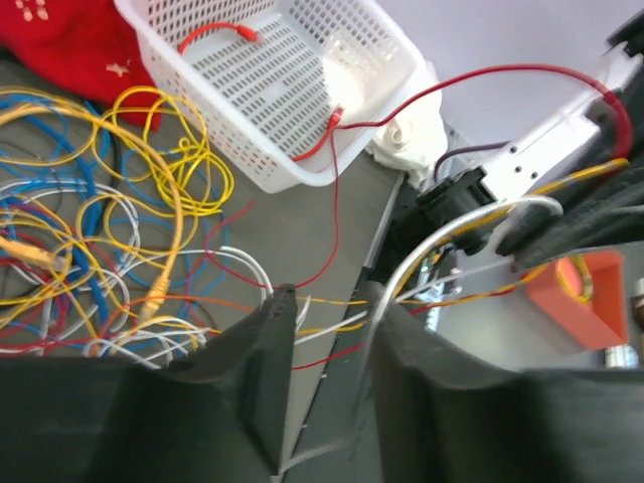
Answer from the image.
What's the camera depth reading for the spot at (578, 422)? Answer in meters.

Roughly 0.037 m.

What depth does the camera see the spot at (220, 361) at? Answer in meters.

Roughly 0.083 m.

Which lies at a shorter distance from the camera: the spot at (237, 195) or the spot at (39, 283)?

The spot at (39, 283).

camera to the spot at (238, 341) distance pls
Answer in meters.

Roughly 0.090 m.

Depth of the spot at (51, 449) from the viewer? Answer in meters.

Roughly 0.036 m.

Is the spot at (459, 213) at less than 0.2 m from the camera?

No.

